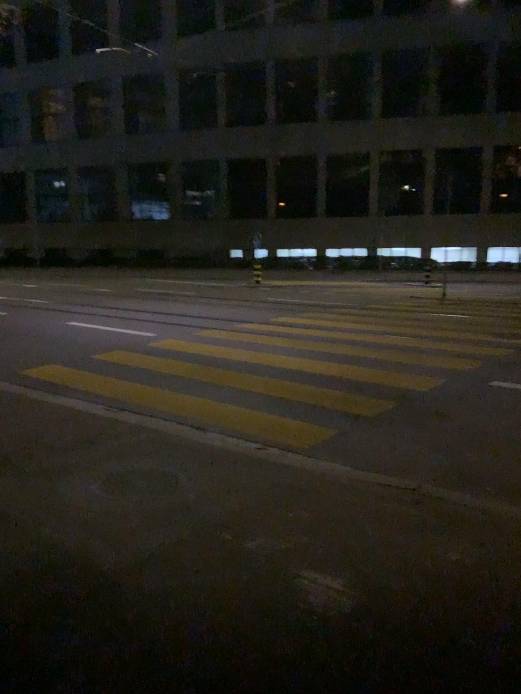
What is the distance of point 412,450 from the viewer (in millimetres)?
4473

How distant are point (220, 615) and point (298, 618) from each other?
33 centimetres

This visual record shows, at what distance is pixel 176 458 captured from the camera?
4406 mm

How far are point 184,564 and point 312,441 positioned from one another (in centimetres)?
213

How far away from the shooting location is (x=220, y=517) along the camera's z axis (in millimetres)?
3320

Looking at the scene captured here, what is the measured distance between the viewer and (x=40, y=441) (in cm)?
468

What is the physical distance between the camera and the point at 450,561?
276 cm

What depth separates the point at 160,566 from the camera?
9.18 ft

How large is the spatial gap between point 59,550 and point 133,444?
69.8 inches

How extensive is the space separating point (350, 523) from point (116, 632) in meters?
1.41

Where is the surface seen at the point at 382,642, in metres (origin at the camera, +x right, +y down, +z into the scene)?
(0.47, 1.15, 2.20)

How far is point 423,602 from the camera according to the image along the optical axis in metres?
2.45

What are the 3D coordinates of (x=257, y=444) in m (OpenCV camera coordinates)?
(-0.01, 0.87, 4.76)

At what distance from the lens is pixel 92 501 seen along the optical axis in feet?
11.7

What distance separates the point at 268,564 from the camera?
2799 millimetres

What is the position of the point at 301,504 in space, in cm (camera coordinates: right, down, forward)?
(25, 99, 349)
